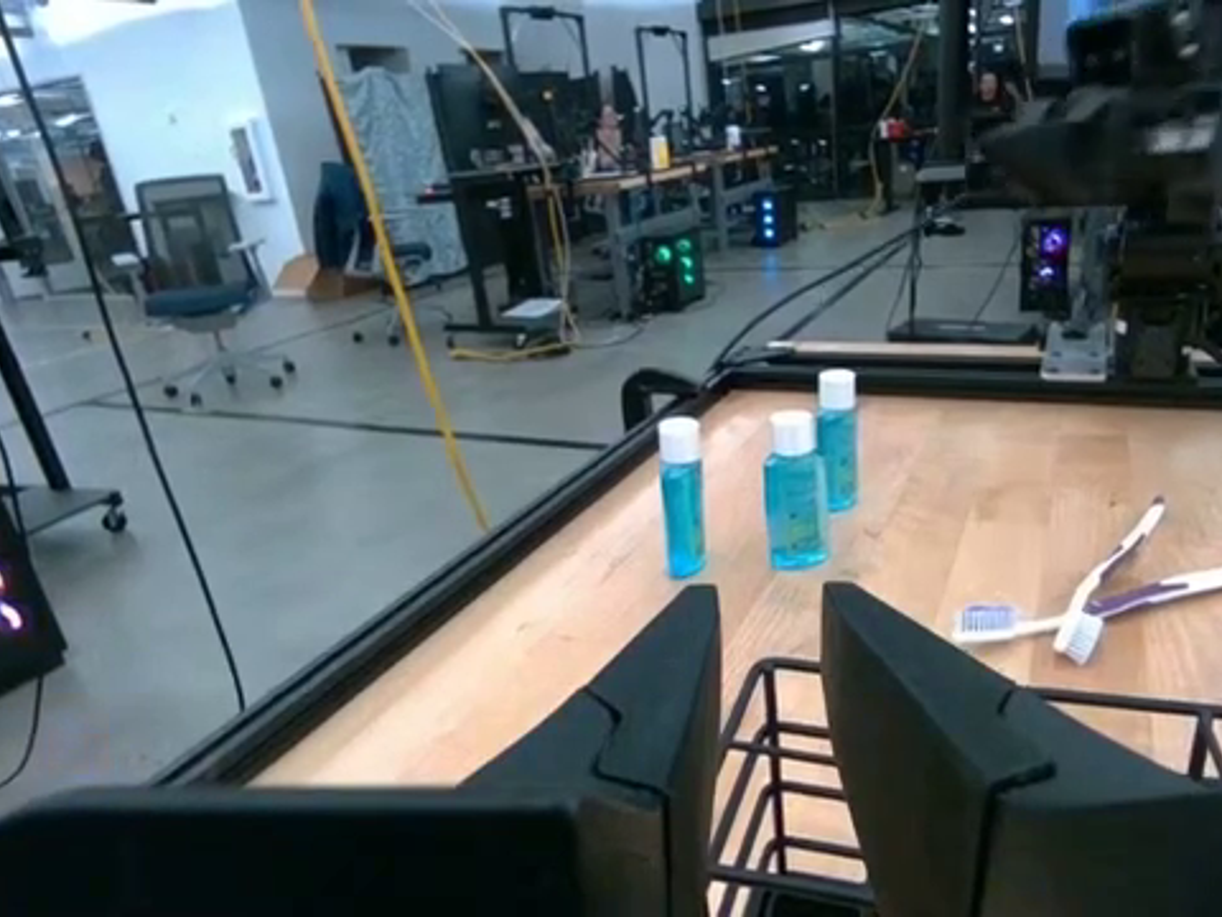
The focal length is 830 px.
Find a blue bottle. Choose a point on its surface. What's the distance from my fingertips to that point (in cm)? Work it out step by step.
Where the fingertips would meet: at (762, 610), depth ≈ 11.0 cm
Blue bottle: at (795, 469), depth ≈ 45.4 cm
Ahead = object depth - fingertip depth = 45.4 - 11.0 = 34.4 cm
Right of the fingertips ≈ 5.0 cm
Down from the fingertips ≈ -1.7 cm
Distance = √(ahead² + right² + down²) = √(34.4² + 5.0² + (-1.7)²) = 34.8 cm
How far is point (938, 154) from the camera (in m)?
1.31
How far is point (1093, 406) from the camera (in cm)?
66.6
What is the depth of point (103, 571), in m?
2.55
